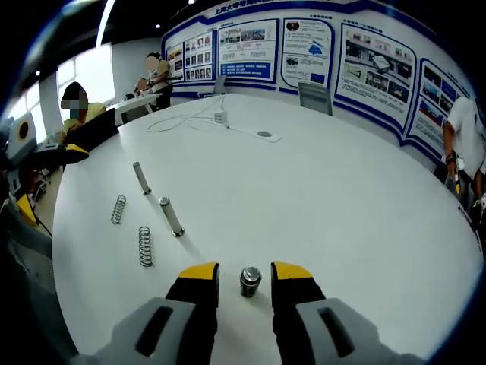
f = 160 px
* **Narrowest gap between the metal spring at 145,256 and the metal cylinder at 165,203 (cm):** 3.3
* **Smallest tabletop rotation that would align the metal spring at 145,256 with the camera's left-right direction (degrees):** 65
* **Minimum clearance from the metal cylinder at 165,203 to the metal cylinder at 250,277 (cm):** 9.8
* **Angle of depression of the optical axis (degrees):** 39
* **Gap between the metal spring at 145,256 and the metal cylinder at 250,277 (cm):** 10.5
